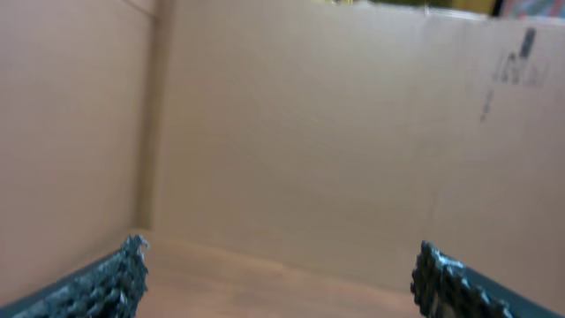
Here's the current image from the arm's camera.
pixel [265, 206] → pixel [283, 33] length (metres): 0.491
pixel [265, 206] z-depth (metres): 0.858
direct distance pixel [35, 114]–pixel [381, 80] (metres): 0.773
pixel [35, 114] camera distance (metres): 0.549
pixel [381, 80] depth value (metres): 0.749
pixel [380, 223] depth (from camera) (metres): 0.811
more distant: pixel [188, 253] or pixel [77, 240]: pixel [188, 253]
pixel [283, 33] depth estimate (metres): 0.771
